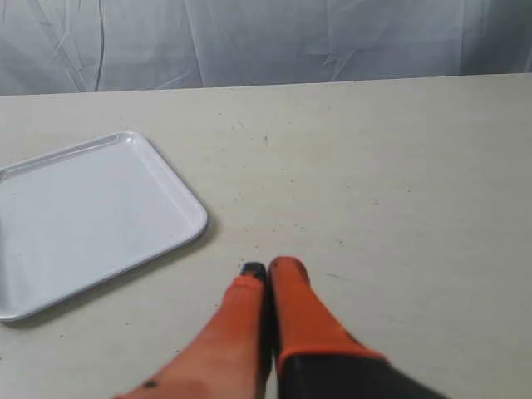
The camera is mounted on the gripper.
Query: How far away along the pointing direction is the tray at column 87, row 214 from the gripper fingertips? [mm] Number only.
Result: 291
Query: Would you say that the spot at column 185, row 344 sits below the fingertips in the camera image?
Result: yes
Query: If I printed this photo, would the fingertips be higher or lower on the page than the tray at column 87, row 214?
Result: lower
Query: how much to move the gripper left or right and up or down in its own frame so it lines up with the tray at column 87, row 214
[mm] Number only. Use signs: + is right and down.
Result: [-182, 107]
